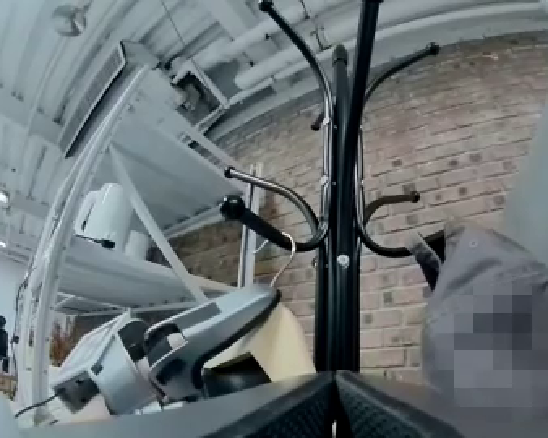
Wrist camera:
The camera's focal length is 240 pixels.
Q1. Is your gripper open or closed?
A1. My gripper looks closed, with its two fingers meeting at the bottom of the view.

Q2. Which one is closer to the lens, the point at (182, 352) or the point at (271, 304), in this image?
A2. The point at (182, 352)

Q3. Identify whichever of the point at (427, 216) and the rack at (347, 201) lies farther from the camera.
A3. The point at (427, 216)

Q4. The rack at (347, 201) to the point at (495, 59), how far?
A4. About 123.5 cm

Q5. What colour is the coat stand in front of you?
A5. Black

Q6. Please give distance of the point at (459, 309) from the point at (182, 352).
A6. About 19.0 cm

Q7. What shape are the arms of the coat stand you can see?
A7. They are curved like hooks, with rounded tips.

